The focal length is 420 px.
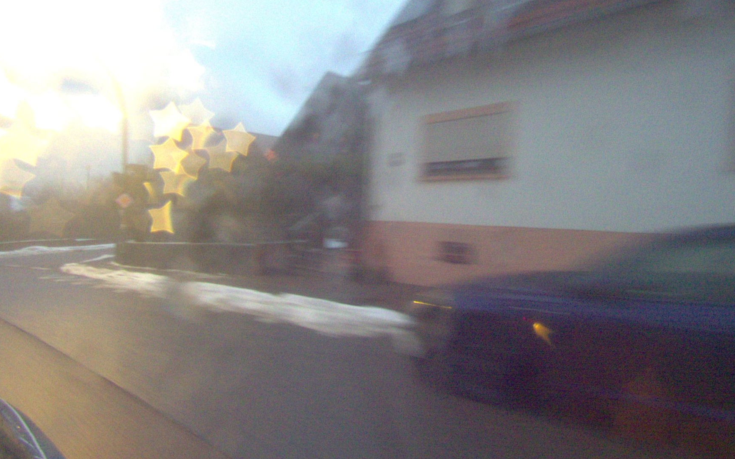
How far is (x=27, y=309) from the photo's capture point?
832 cm

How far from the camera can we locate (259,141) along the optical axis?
43.2 metres

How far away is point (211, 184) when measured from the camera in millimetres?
12306

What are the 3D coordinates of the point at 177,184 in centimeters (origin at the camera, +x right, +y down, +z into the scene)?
(-670, -154, 1485)

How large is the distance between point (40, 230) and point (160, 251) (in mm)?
26393

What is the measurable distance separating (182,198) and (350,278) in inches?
367

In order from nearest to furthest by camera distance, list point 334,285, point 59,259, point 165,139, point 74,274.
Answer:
1. point 334,285
2. point 74,274
3. point 59,259
4. point 165,139

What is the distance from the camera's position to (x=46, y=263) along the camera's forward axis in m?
21.0

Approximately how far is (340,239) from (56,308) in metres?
7.60

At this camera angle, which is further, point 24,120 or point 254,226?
point 254,226

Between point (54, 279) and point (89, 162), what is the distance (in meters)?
4.10

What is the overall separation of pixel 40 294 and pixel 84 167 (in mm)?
6114

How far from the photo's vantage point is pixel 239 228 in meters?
13.9

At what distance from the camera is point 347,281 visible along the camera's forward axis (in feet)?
32.5

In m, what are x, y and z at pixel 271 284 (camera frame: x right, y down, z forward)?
(-2.27, 1.26, 10.07)

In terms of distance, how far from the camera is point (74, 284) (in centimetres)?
1207

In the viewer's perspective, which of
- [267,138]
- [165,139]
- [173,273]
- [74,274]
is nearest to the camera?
[173,273]

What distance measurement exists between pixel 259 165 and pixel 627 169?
9.16 metres

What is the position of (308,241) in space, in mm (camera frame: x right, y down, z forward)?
(-1652, 308, 11863)

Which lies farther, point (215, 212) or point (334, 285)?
point (215, 212)

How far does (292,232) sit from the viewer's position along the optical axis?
1369cm

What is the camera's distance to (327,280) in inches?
402

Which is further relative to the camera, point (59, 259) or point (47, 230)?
point (47, 230)
